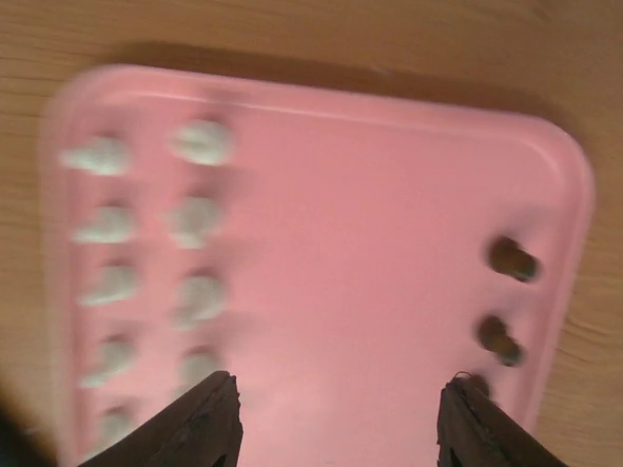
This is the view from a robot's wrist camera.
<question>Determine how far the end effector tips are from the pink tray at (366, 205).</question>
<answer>10.2 centimetres.</answer>
